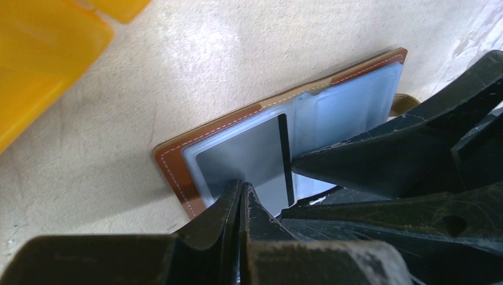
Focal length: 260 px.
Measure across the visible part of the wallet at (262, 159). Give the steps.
True size ≈ 15.2 cm
Edge pixels: (177, 196), (391, 105)
Apparent size = √((391 - 177)² + (196 - 105)²) = 233 px
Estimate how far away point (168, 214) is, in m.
0.148
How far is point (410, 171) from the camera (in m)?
0.147
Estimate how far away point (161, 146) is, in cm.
11.8
